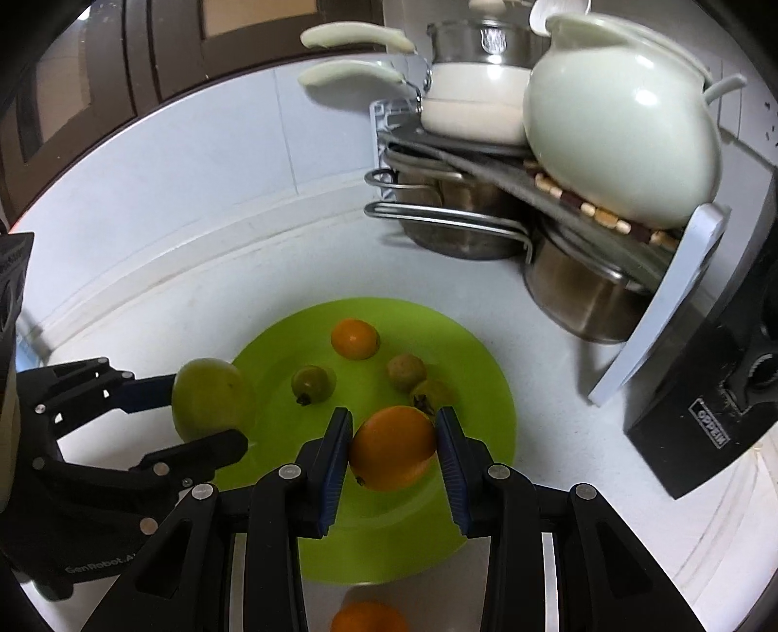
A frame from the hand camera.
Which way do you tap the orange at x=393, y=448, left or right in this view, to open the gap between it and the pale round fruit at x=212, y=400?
right
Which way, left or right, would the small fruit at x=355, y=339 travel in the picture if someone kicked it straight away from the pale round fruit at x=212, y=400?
right
